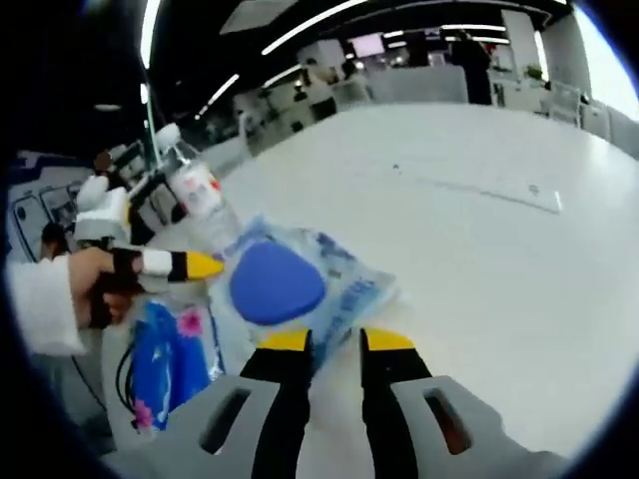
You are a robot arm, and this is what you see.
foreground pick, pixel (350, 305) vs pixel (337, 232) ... Pixel (350, 305)
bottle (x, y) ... (196, 190)
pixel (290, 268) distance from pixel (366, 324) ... 8.1 centimeters
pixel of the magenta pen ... Not visible
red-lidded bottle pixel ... Not in view
